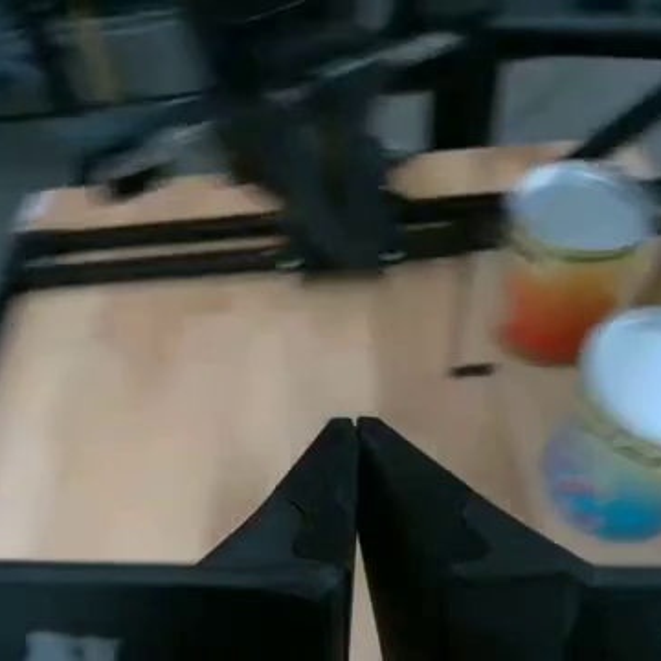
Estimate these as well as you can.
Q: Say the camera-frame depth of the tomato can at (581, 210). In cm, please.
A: 29.7 centimeters
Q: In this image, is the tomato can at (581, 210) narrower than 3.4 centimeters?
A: No
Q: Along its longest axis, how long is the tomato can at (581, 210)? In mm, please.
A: 111 millimeters
